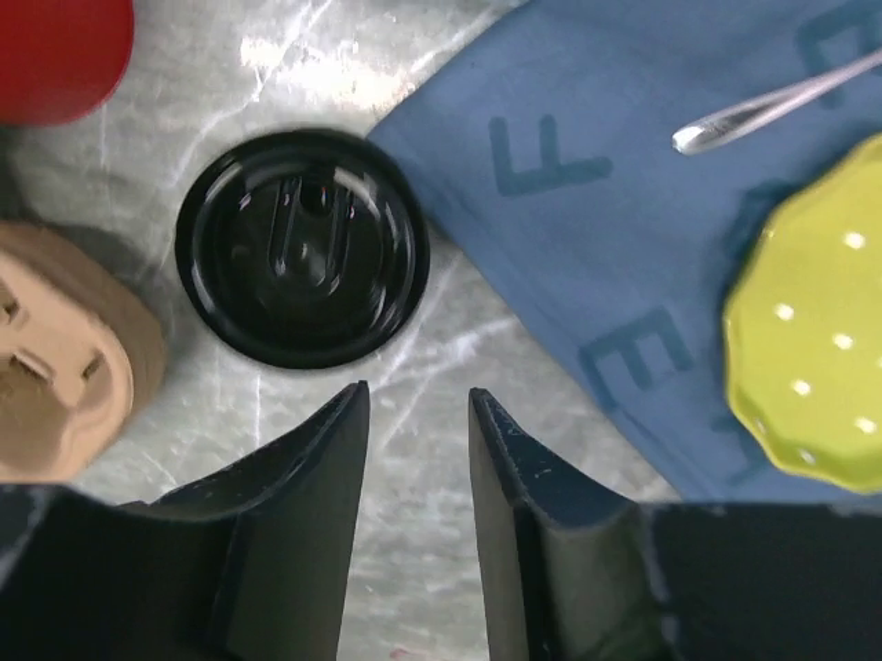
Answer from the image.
Taking the gripper as zero, is the top black lid's sideways error toward the camera's right or left? Left
Someone sees this photo reflected in a mirror. Which half, right or left, should they look at to find the top black lid? Right
Left or right: which direction should I push the yellow-green dotted plate @ x=804, y=306 to close its gap with the photo's centre line? Left
